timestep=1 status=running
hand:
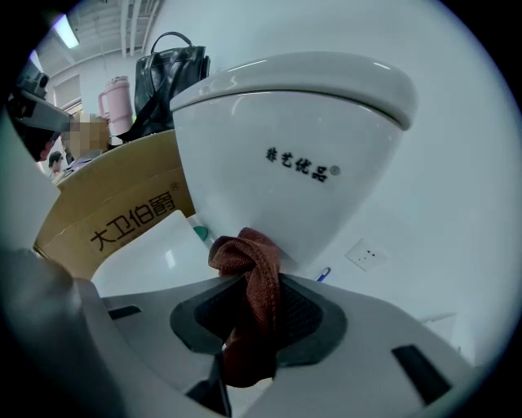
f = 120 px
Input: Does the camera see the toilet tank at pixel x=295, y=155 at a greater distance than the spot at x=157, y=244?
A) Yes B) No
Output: B) No
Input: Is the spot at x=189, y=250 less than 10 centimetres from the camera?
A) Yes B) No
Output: B) No
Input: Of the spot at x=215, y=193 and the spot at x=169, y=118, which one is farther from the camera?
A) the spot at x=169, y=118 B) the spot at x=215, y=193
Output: A) the spot at x=169, y=118
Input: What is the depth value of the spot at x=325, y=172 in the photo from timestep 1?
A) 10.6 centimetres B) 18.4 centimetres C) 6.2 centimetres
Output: C) 6.2 centimetres
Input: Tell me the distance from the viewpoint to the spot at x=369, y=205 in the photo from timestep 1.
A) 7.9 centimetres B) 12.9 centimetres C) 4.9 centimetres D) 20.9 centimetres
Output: D) 20.9 centimetres
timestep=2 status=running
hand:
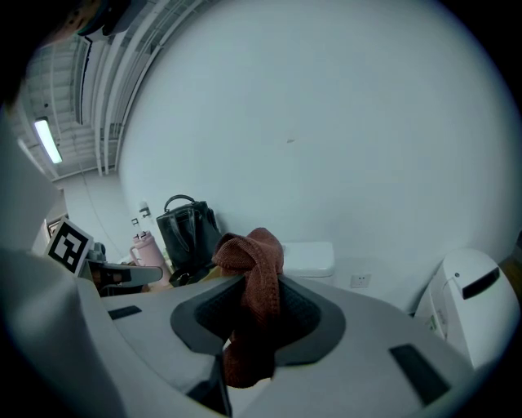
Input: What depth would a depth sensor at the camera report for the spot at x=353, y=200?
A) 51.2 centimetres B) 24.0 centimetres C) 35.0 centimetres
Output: C) 35.0 centimetres
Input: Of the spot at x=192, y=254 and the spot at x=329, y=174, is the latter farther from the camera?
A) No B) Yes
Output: A) No
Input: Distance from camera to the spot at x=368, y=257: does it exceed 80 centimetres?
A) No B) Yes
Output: A) No
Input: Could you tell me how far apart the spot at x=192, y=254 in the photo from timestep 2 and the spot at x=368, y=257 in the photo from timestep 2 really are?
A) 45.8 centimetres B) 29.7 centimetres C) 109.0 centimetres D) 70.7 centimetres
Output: D) 70.7 centimetres
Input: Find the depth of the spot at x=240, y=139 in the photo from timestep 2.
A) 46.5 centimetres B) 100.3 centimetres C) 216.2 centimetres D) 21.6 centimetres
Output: A) 46.5 centimetres
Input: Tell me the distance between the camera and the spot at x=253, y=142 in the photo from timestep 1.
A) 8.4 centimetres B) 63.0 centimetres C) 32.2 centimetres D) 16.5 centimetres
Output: A) 8.4 centimetres
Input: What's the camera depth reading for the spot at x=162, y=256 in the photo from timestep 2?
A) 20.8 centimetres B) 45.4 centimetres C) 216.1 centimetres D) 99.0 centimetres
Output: B) 45.4 centimetres
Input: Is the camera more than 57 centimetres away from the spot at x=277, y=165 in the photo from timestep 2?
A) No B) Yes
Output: A) No
